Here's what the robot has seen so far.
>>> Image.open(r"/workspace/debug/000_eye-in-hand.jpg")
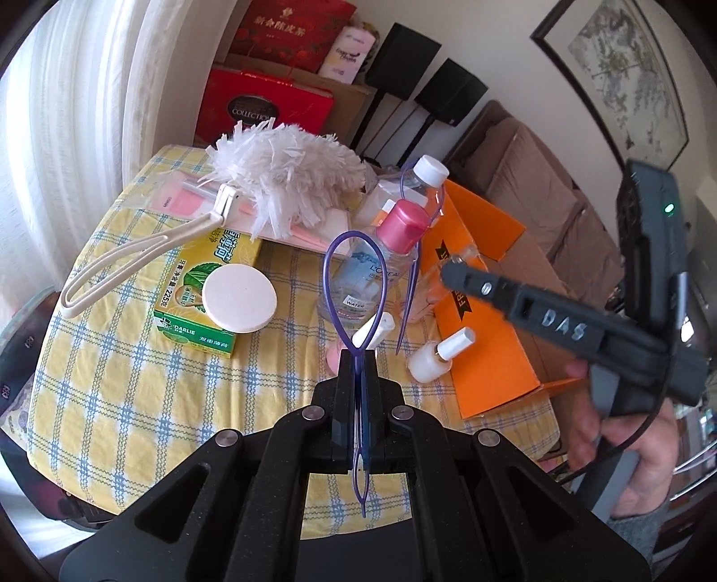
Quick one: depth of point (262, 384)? About 0.182 metres.
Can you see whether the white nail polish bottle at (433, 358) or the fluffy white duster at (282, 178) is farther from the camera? My answer is the white nail polish bottle.
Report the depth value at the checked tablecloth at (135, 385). The checked tablecloth at (135, 385) sits about 0.135 metres away.
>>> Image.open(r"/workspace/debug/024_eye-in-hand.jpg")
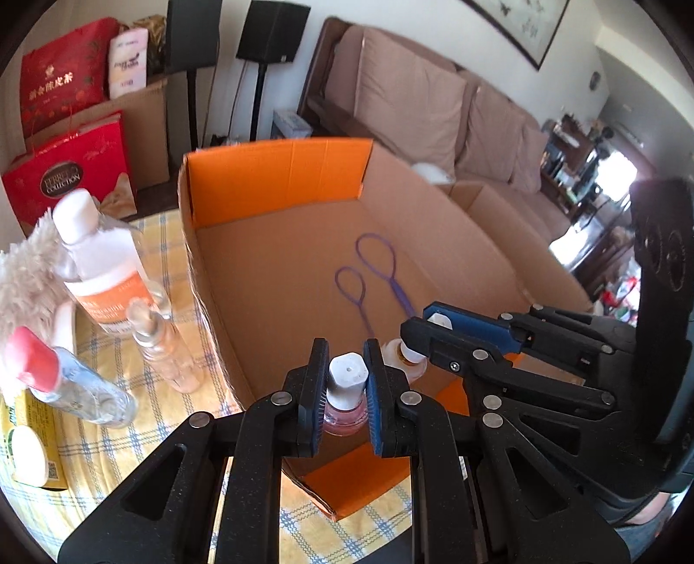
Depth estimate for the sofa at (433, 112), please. 0.839 metres, roughly.
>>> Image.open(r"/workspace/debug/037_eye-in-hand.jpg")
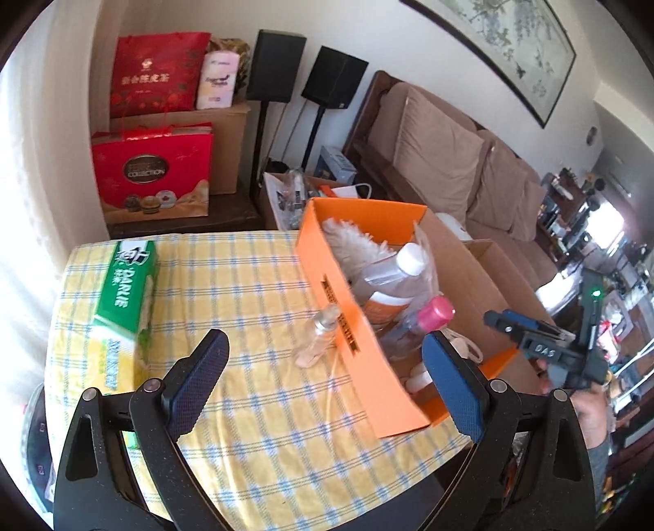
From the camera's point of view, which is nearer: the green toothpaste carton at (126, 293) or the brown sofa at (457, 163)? That's the green toothpaste carton.
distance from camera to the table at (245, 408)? That's 0.215 metres.
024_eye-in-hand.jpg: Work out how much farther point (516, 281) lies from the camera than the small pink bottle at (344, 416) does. My estimate is 0.114 metres.
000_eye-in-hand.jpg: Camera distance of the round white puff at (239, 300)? About 0.162 metres.
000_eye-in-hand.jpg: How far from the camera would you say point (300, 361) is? Roughly 0.207 metres from the viewpoint.
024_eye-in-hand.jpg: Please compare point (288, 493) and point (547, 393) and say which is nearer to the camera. The closer one is point (547, 393).
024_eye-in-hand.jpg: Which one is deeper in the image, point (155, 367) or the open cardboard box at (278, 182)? It would be the open cardboard box at (278, 182).
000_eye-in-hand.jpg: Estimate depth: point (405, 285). Roughly 0.323 metres.
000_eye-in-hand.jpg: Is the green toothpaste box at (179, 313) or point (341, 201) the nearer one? It's the green toothpaste box at (179, 313).
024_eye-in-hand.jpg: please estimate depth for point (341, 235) That's 0.328 metres.
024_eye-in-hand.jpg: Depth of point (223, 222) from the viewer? Approximately 0.287 metres.
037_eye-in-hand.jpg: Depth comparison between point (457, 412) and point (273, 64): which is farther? Point (273, 64), it's more distant.
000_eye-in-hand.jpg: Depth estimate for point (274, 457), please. That's 0.057 metres.
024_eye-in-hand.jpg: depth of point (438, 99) Roughly 0.829 metres.
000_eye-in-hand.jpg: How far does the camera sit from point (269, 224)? I'd estimate 0.185 metres.
